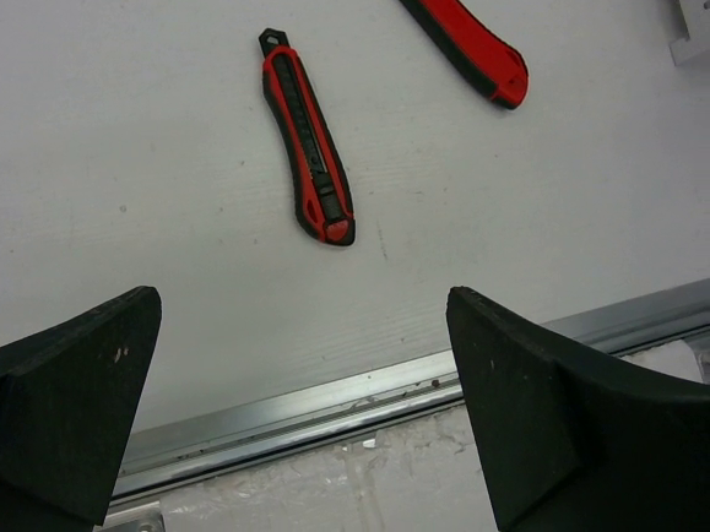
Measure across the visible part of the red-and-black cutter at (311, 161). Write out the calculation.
Real span ≈ 15.4 cm
Endpoints: (278, 31), (333, 244)
Apparent span = √((333 - 278)² + (244 - 31)²) = 220 px
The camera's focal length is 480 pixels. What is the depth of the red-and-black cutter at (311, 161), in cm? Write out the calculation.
Depth = focal length × real span / apparent span = 480 × 15.4 / 220 = 33.6 cm
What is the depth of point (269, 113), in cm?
33.9
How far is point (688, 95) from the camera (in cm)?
40.3
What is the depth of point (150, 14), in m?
0.331
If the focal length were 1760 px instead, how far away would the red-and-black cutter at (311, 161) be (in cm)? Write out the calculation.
Depth = focal length × real span / apparent span = 1760 × 15.4 / 220 = 123.2 cm
